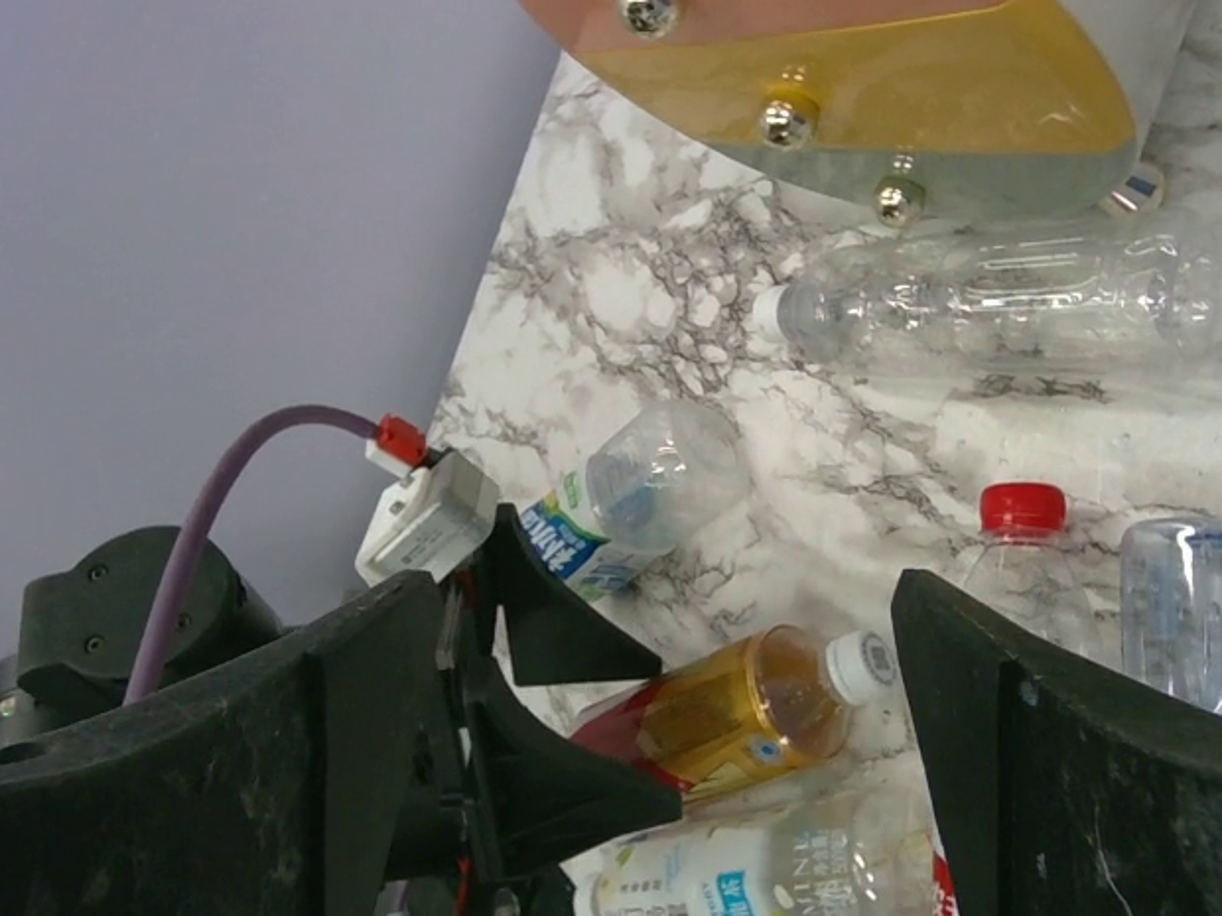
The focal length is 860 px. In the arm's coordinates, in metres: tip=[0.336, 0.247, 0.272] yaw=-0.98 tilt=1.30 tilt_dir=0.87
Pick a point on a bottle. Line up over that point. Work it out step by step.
Bottle: at (661, 481)
Going straight down, the gripper lands at: (1149, 671)
Gap right in the picture ≈ -0.207 m
Gap up in the picture ≈ 0.110 m
Picture right, in the arm's axes = (cos(yaw), sin(yaw)) = (cos(-0.98), sin(-0.98)) = (0.557, -0.830)
Picture up, in the arm's axes = (-sin(yaw), cos(yaw)) = (0.830, 0.557)
Move = gap right · picture right + gap up · picture up = -0.207 · (0.557, -0.830) + 0.110 · (0.830, 0.557) = (-0.024, 0.233) m
New position = tip + move = (0.336, 0.247) + (-0.024, 0.233) = (0.312, 0.480) m
Distance to move = √((-0.024)² + 0.233²) = 0.234 m
Lined up before the move (within 0.02 m)? 0.234 ≥ 0.02, so no
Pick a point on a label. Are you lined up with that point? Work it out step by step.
Label: at (592, 562)
Going straight down, the gripper lands at: (1149, 671)
Gap right in the picture ≈ -0.270 m
Gap up in the picture ≈ 0.077 m
Picture right, in the arm's axes = (cos(yaw), sin(yaw)) = (cos(-0.98), sin(-0.98)) = (0.557, -0.830)
Picture up, in the arm's axes = (-sin(yaw), cos(yaw)) = (0.830, 0.557)
Move = gap right · picture right + gap up · picture up = -0.270 · (0.557, -0.830) + 0.077 · (0.830, 0.557) = (-0.086, 0.267) m
New position = tip + move = (0.336, 0.247) + (-0.086, 0.267) = (0.250, 0.514) m
Distance to move = √((-0.086)² + 0.267²) = 0.281 m
Lined up (within 0.02 m)? 0.281 ≥ 0.02, so no
